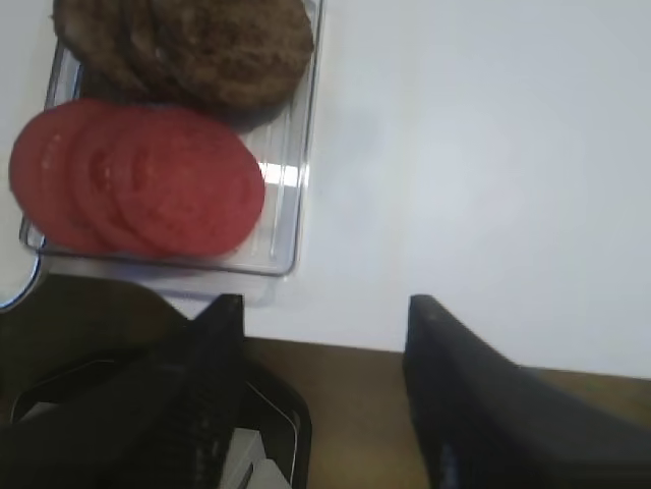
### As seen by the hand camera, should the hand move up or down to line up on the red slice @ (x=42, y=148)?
Up

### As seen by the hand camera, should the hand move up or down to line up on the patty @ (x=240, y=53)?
Up

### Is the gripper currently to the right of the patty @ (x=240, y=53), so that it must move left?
Yes

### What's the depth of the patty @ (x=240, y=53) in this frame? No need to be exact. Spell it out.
Two hundred sixty-seven millimetres

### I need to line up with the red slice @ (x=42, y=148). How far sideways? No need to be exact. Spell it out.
One hundred thirty-two millimetres to the left

